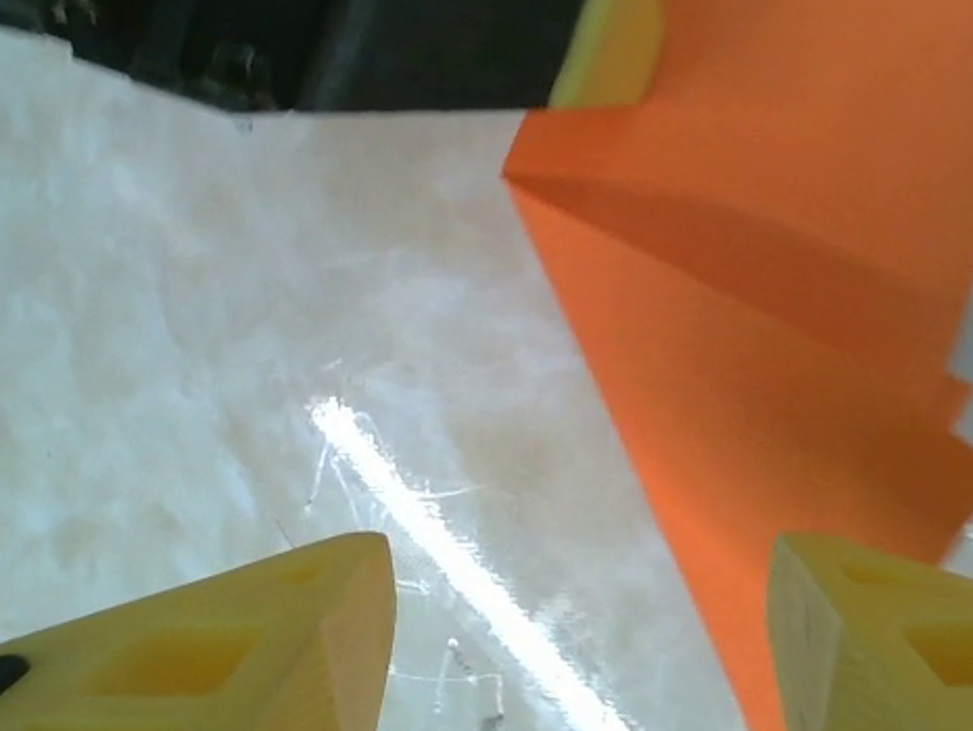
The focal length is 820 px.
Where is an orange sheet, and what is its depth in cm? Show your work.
Position in the image: (758, 241)
Opposite edges: (524, 216), (969, 290)
Size in the image = √((969 − 524)² + (290 − 216)²) = 451 px
Physical size ≈ 9.2 cm
Distance from the camera = focal length × physical size / size in the image = 820 × 9.2 / 451 = 16.7 cm
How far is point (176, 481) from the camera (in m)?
0.202
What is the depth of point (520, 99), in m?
0.123
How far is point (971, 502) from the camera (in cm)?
15.5
